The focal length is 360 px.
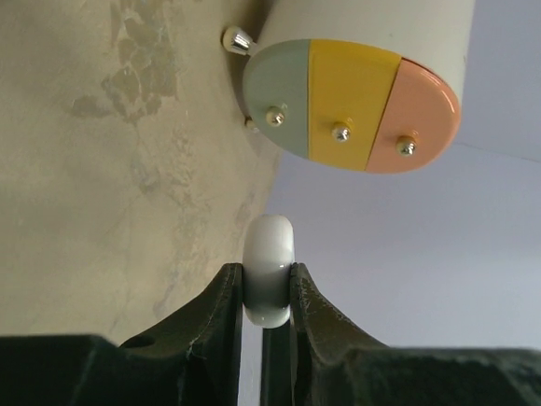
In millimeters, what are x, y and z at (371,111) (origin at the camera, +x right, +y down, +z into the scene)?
(104, -94, 370)

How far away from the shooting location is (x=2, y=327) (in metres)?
0.204

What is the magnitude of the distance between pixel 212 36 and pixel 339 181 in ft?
1.679

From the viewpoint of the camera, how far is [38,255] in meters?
0.216

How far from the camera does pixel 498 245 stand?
741mm

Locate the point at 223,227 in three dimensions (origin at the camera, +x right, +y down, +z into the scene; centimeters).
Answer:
(-6.9, 3.6, 54.0)

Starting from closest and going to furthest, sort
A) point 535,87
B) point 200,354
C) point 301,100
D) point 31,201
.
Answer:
point 200,354 < point 31,201 < point 301,100 < point 535,87

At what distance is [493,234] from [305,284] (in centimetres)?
78.7

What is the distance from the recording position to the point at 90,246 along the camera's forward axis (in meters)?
0.258

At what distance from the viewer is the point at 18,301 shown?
209mm

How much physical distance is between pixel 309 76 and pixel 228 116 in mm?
130

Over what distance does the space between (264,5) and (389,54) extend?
0.225 m

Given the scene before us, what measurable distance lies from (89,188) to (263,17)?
337 mm

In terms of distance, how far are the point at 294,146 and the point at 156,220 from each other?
0.222m

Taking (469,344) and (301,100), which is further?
(469,344)

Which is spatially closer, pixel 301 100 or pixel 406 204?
pixel 301 100

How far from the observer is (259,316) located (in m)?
0.142

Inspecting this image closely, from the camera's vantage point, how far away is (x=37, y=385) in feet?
0.104

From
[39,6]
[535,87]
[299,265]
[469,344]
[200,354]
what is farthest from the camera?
[469,344]

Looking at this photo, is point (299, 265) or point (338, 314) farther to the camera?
point (299, 265)

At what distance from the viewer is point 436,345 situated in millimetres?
707

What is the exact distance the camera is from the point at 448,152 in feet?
2.618

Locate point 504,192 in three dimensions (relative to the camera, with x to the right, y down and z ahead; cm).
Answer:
(51.2, -2.3, 76.6)
